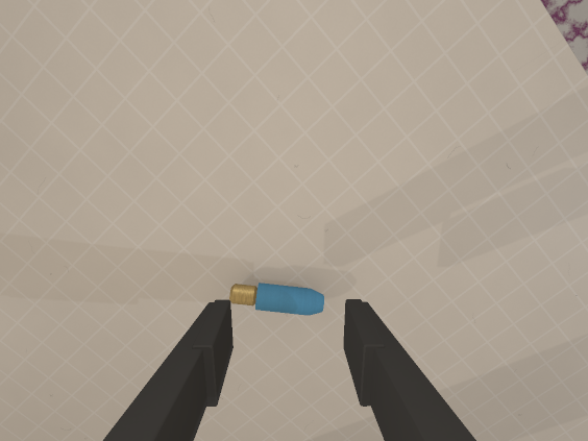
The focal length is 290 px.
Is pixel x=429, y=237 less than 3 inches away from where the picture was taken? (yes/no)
No.
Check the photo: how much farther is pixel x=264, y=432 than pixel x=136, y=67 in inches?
1.9 inches.
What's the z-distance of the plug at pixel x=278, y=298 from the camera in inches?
5.7 inches.
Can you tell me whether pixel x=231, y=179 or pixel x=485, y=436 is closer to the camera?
Pixel x=231, y=179.
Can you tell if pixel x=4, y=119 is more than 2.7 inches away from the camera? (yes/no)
Yes.
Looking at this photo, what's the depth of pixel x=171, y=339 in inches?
6.5 inches.
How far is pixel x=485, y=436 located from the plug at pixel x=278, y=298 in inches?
6.5 inches.
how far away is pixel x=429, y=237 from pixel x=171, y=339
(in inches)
6.1 inches.
